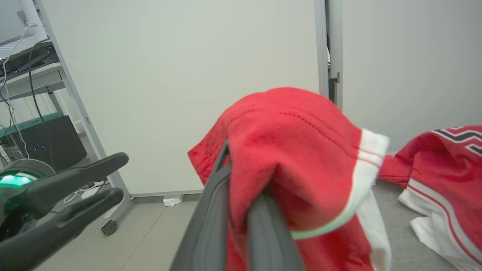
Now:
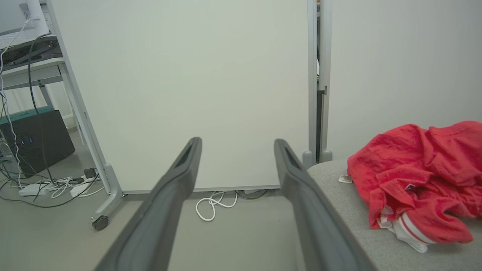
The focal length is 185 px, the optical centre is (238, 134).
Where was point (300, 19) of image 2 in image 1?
[306, 0]
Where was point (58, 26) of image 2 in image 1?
[52, 31]
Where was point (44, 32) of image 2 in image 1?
[43, 37]
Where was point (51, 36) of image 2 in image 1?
[48, 42]
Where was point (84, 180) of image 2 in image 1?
[94, 184]
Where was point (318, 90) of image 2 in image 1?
[330, 78]
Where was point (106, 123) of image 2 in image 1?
[109, 127]
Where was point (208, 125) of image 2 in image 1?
[211, 123]
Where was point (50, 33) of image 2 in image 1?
[48, 38]
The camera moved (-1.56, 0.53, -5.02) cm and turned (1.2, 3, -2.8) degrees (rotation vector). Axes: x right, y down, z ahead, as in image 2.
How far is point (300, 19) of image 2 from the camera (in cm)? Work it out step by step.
Match in image 1: (306, 0)
Lens distortion: small
With the camera's turn undone = (306, 0) rotated by (-1.2, -3, 2.8) degrees = (300, 11)
Shift in y = 11 - 19 = -8 px, too small to triangulate
Estimated depth ≈ 61.1 cm
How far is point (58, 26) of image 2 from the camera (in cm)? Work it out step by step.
Match in image 1: (52, 31)
Lens distortion: too large to triangulate
Estimated depth ≈ 70.2 cm
